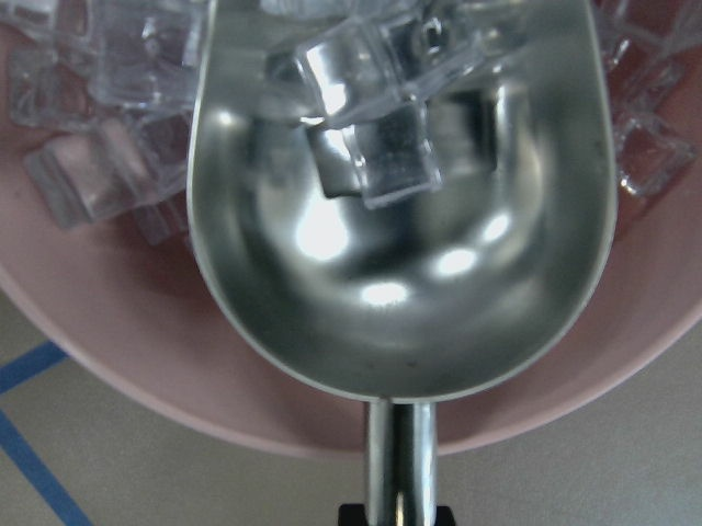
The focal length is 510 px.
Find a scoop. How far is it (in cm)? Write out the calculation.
Position in the image: (408, 306)
Opposite edges: (199, 263), (603, 263)
Size in pixels = 603 − 199 = 404 px
Actual size ≈ 9.1 cm
Distance = focal length × actual size ÷ size in pixels = 510 × 9.1 ÷ 404 = 11.5 cm
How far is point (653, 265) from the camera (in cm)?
14.2
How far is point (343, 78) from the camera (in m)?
0.121
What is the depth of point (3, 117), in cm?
12.3
